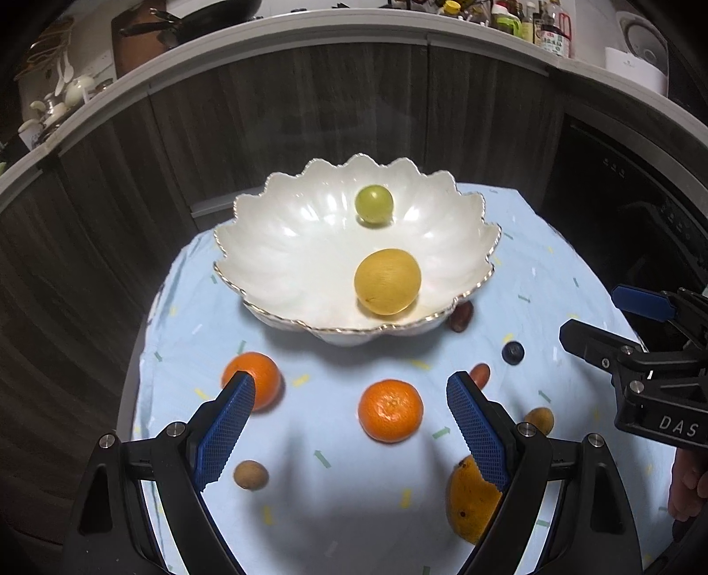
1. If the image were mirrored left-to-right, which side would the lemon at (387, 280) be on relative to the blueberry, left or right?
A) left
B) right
B
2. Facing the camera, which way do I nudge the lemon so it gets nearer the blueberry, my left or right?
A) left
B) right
A
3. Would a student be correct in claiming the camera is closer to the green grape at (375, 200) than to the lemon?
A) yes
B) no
B
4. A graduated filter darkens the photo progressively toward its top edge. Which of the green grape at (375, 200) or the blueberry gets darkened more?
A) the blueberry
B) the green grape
B
